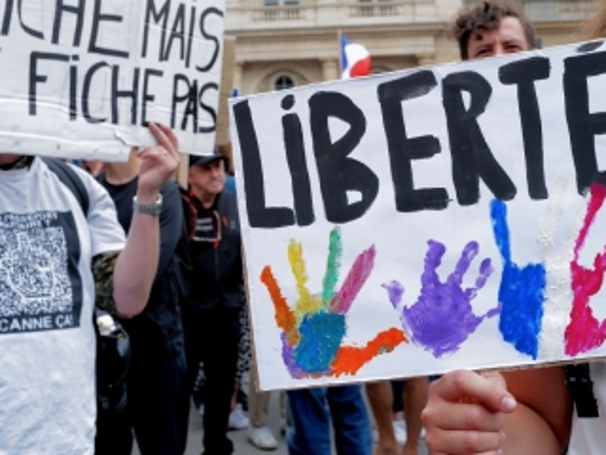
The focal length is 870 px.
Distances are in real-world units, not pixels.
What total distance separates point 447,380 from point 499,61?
1.54ft

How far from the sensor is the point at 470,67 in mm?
1296

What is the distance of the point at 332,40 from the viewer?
25134mm

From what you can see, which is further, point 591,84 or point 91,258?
point 91,258

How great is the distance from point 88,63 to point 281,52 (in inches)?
921

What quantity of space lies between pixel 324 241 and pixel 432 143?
0.23 m

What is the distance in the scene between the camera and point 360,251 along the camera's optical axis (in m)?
1.35

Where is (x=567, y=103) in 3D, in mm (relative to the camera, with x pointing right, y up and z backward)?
(384, 180, -1245)

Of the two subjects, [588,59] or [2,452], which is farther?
[2,452]

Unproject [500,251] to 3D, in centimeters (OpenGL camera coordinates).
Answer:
(29, -3, -128)

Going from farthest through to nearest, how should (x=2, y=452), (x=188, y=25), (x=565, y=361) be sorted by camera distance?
(x=188, y=25)
(x=2, y=452)
(x=565, y=361)

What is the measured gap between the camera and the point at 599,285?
3.96 feet

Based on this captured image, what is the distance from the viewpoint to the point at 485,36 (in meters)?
2.84

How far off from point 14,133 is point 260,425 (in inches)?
150

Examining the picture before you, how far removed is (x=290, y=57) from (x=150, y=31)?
2325cm

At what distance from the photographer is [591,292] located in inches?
47.7

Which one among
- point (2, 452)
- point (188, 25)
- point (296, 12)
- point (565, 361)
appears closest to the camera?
point (565, 361)

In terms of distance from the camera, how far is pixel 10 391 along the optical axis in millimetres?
2027

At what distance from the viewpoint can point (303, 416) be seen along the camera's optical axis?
3.62m

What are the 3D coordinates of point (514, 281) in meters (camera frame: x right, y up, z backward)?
(0.31, -0.08, -1.26)

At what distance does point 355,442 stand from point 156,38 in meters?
2.02

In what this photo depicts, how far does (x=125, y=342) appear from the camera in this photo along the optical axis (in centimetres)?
251

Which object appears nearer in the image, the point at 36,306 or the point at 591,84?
the point at 591,84
